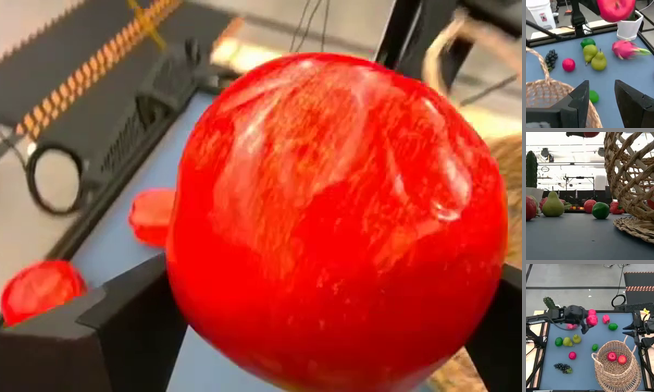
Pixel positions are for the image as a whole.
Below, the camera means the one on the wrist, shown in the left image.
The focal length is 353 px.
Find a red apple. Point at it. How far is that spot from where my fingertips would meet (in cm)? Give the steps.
Where the fingertips would meet: pixel (317, 261), depth: about 11.0 cm
Red apple: pixel (336, 219), depth: about 6.3 cm
Forward = object depth - fingertip depth = 6.3 - 11.0 = -4.7 cm
Right of the fingertips: about -0.1 cm
Down from the fingertips: about -1.5 cm
Distance = sqrt(forward^2 + right^2 + down^2) = sqrt((-4.7)^2 + (-0.1)^2 + (-1.5)^2) = 4.9 cm
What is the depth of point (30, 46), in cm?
201.2
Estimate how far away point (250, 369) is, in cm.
7.5
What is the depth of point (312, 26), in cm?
247.8
